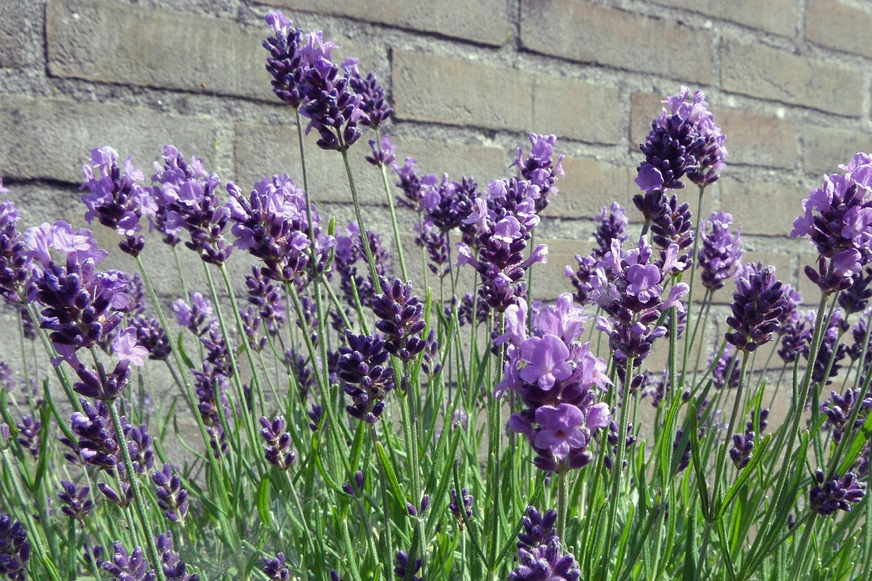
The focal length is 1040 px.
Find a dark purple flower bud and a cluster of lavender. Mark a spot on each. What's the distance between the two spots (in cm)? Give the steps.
Dark purple flower bud: at (845, 223), depth ≈ 35.1 cm
Cluster of lavender: at (554, 383), depth ≈ 28.5 cm
Gap across the image ≈ 11.5 cm
Depth gap = 35.1 − 28.5 = 6.6 cm
Total distance = √(gap across the image² + depth gap²) = √(11.5² + 6.6²) = 13.3 cm
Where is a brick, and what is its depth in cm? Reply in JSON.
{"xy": [367, 178], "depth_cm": 69.7}
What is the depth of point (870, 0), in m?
0.887
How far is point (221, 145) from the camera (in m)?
0.634
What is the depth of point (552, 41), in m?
0.737
